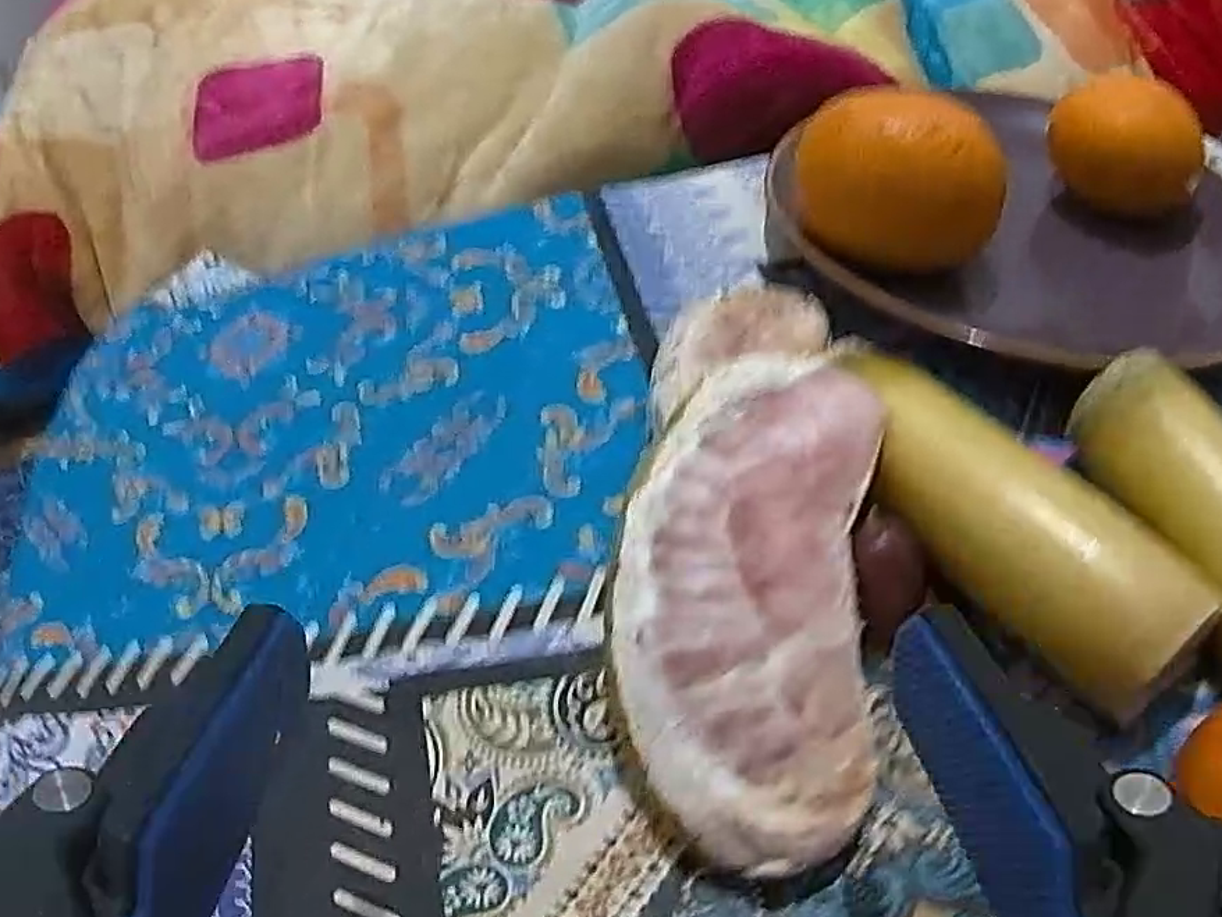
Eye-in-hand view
[request] What's the camera's distance to the colourful blanket at pixel (276, 84), in centimeters? Round it. Answer in a sentence.
[reply] In this image, the depth of the colourful blanket at pixel (276, 84) is roughly 51 centimetres.
[request] 12 centimetres of clearance, enough for the large peeled pomelo wedge at pixel (739, 686)? Yes or no?
[reply] yes
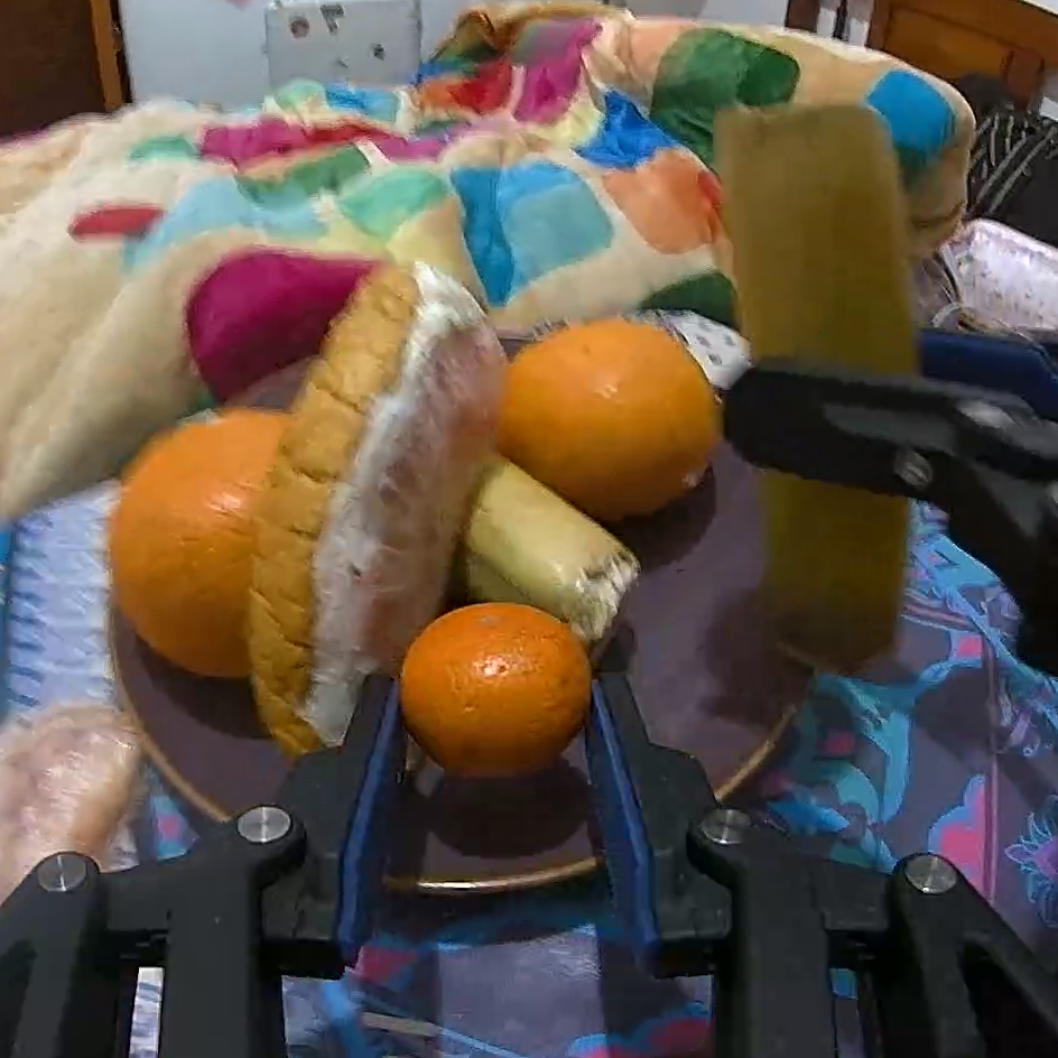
[request] What's the camera's distance to the dark round plate at pixel (718, 690), in centimeters? Round it. Answer in a sentence.
[reply] In this image, the depth of the dark round plate at pixel (718, 690) is roughly 15 centimetres.
[request] 7 centimetres of clearance, enough for the small orange at pixel (494, 686)? Yes or no?
[reply] yes
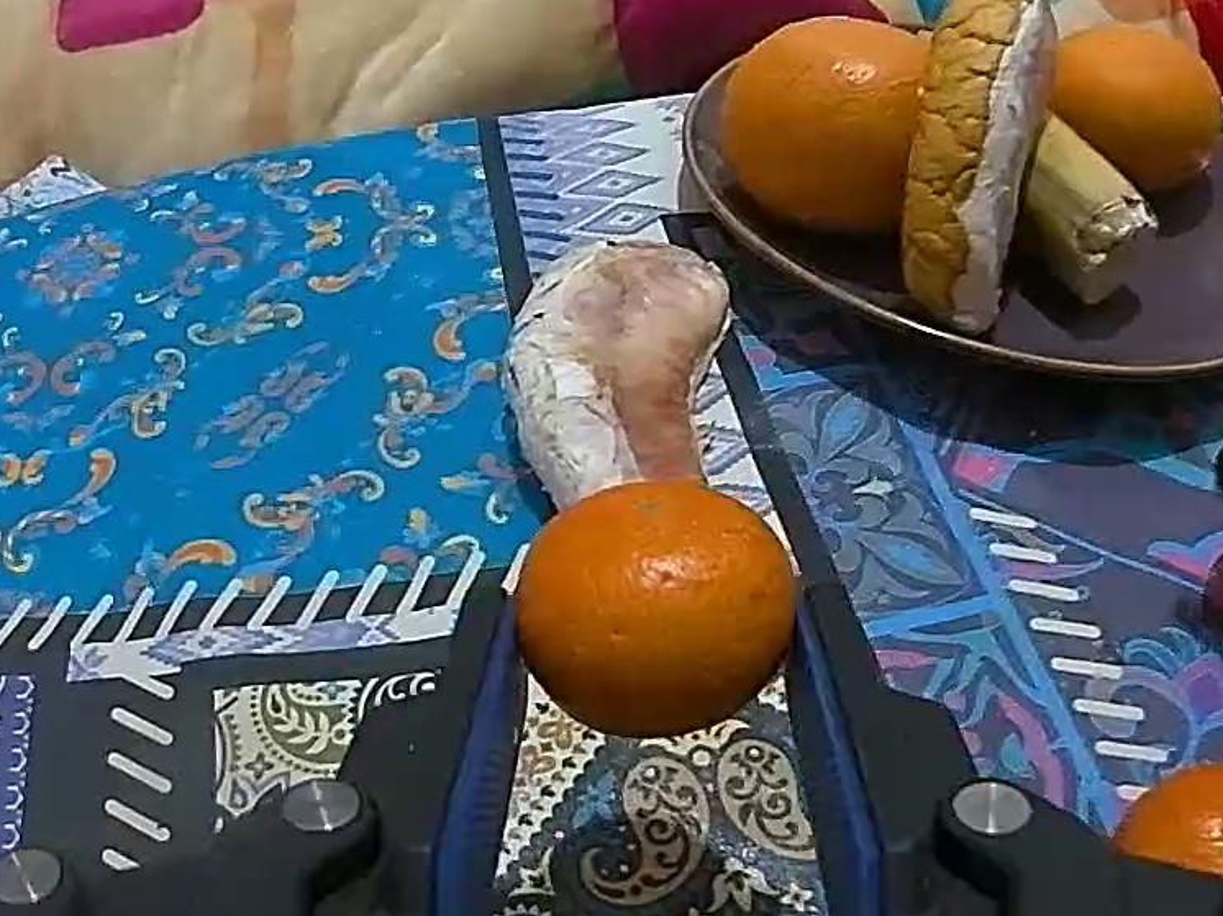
[request] What's the camera's distance to the small orange at pixel (653, 610), in centimeters? Round it. Answer in a sentence.
[reply] In this image, the depth of the small orange at pixel (653, 610) is roughly 11 centimetres.
